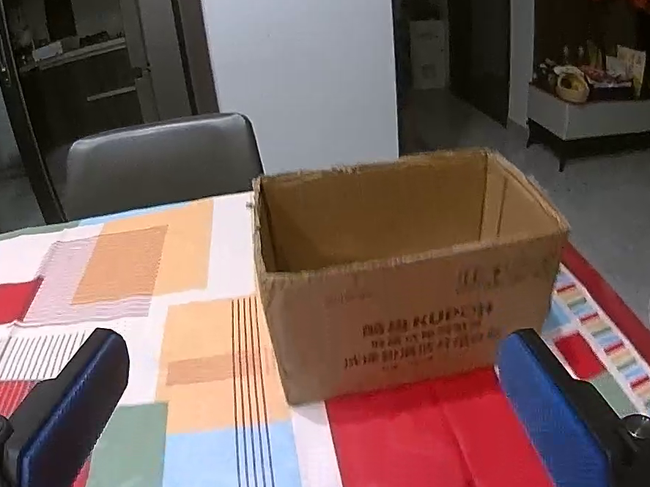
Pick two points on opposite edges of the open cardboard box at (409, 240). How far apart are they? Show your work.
Actual size ≈ 20.1 cm
Edge pixels: (395, 159), (433, 378)
Apparent size = √((433 − 395)² + (378 − 159)²) = 222 px
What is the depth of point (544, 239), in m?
0.294
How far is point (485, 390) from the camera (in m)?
0.350
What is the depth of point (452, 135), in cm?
269.7
